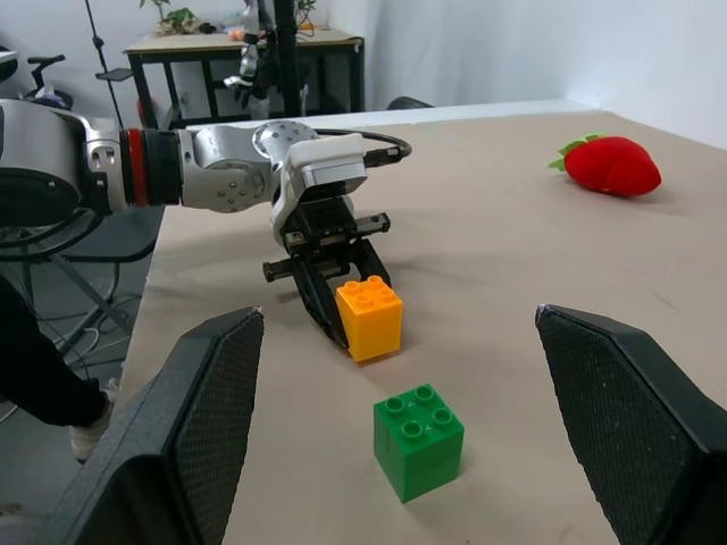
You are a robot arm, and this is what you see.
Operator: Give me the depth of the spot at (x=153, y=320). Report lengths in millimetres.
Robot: The camera is 325 millimetres from the spot at (x=153, y=320).
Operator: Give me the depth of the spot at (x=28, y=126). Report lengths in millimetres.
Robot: The camera is 267 millimetres from the spot at (x=28, y=126).
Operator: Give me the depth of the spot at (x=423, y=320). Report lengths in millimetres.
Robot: The camera is 318 millimetres from the spot at (x=423, y=320).
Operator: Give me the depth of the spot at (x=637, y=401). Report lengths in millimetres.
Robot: The camera is 68 millimetres from the spot at (x=637, y=401).
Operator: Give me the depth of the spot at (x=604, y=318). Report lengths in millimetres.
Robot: The camera is 86 millimetres from the spot at (x=604, y=318).
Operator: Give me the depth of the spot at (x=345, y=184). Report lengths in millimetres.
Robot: The camera is 276 millimetres from the spot at (x=345, y=184).
